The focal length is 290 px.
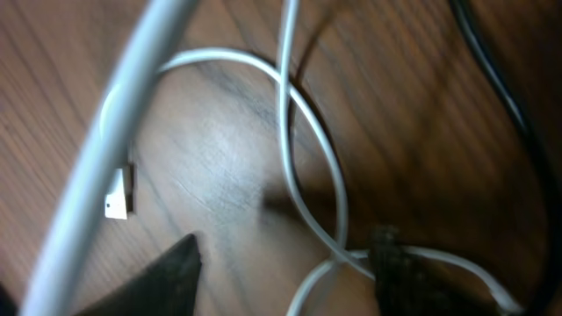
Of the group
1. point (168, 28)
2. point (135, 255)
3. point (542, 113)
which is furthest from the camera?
point (135, 255)

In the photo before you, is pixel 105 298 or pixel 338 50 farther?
pixel 105 298

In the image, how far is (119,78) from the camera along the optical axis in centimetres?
12.8

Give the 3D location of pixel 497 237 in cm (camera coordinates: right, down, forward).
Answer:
(7.9, 2.9, 10.1)

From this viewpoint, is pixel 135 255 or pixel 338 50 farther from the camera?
pixel 135 255

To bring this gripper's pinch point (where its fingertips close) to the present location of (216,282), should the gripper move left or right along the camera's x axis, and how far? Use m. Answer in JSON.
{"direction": "left", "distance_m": 0.029}

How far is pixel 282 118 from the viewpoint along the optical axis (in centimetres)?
11.2

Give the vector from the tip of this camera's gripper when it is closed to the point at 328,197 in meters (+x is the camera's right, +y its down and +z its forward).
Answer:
(0.020, -0.019, 0.019)

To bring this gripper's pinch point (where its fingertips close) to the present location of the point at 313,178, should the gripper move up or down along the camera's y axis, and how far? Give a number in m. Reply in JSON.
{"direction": "up", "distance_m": 0.026}

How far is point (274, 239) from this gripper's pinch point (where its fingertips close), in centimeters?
2.8

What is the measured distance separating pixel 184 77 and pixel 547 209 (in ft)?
0.47

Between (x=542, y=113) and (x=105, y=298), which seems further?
(x=105, y=298)

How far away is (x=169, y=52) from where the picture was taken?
120 millimetres

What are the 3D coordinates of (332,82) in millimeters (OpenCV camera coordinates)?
(20, -28, 106)

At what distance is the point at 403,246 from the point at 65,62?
0.558 feet

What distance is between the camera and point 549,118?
0.09m

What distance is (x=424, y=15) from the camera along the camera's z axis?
9.5 cm

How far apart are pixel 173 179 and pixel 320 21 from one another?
91 millimetres

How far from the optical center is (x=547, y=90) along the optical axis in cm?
9.1

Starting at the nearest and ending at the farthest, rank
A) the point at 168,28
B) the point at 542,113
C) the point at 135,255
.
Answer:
1. the point at 542,113
2. the point at 168,28
3. the point at 135,255

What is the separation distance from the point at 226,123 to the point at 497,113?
0.10 metres

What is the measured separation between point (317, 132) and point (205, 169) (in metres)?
0.05

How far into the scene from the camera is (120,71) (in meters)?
0.13

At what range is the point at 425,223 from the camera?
0.11 metres

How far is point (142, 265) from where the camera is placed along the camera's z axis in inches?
5.61

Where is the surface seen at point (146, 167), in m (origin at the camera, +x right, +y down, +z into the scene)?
(-0.061, 0.005, 0.132)

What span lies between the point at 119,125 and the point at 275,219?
8.4cm
